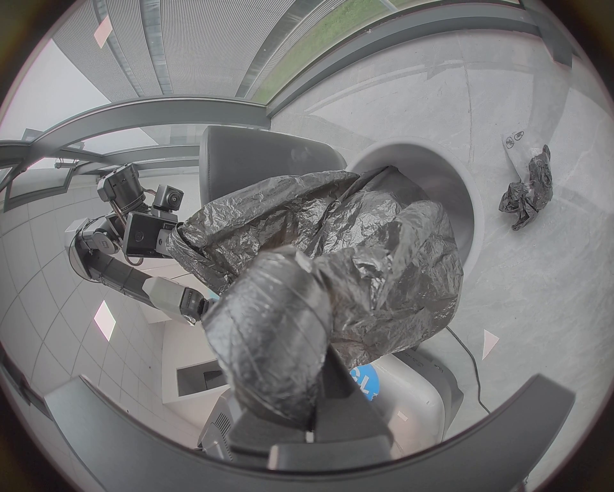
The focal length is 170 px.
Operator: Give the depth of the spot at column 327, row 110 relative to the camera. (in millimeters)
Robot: 534 mm
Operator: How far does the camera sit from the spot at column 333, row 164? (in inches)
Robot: 18.3 in
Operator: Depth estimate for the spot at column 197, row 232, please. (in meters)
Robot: 0.144 m
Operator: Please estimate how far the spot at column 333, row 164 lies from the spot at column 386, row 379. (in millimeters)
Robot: 542 mm
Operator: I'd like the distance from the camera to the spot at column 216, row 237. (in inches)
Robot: 5.9 in
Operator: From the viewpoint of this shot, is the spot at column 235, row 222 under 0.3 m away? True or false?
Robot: true
